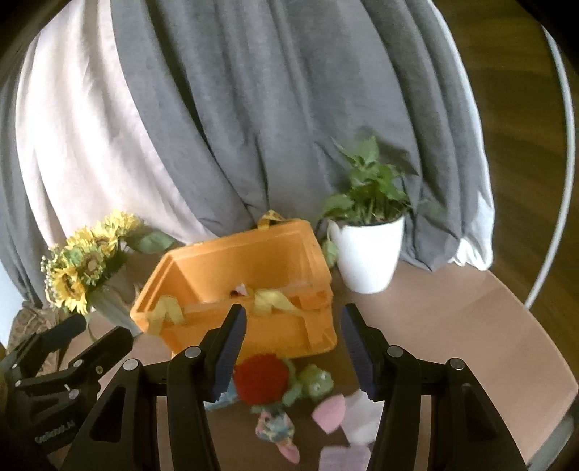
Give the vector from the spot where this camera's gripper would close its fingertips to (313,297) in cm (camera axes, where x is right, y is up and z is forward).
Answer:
(2.3, -1.9, 12.4)

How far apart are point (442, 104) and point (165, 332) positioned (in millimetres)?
554

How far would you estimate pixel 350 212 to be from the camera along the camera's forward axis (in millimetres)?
323

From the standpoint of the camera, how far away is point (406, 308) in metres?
0.36

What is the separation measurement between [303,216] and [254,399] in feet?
1.17

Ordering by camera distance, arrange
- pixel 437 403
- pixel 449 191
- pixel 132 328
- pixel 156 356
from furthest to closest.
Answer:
pixel 132 328 > pixel 156 356 > pixel 449 191 > pixel 437 403

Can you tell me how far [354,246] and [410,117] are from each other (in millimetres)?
267

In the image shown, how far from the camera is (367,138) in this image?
0.36 meters

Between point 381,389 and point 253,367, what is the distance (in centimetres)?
23.1

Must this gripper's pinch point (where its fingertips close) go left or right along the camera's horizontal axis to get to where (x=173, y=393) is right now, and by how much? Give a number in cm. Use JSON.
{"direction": "left", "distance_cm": 3.9}

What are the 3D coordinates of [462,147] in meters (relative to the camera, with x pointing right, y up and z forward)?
(0.300, 0.181, 0.279)

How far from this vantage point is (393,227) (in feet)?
1.06

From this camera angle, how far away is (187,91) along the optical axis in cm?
32.5

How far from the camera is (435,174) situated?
334 millimetres

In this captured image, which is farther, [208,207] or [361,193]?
[208,207]

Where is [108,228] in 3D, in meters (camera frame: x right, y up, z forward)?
(-0.371, 0.042, 0.334)

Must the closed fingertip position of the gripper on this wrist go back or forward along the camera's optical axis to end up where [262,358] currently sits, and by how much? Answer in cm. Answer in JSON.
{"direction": "forward", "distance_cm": 14.3}

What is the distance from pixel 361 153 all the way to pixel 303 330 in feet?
0.98

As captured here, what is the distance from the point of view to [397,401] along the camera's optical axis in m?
0.05

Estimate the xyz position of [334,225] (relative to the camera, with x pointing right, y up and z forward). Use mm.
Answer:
(68, 39, 355)

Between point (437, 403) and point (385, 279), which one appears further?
point (385, 279)

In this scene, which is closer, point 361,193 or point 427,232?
point 361,193

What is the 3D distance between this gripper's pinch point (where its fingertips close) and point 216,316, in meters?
0.17

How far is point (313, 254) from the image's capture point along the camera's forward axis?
313mm

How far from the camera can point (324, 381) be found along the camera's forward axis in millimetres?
244

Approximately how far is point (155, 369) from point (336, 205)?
0.915 ft

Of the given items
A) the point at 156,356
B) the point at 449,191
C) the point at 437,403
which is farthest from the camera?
the point at 156,356
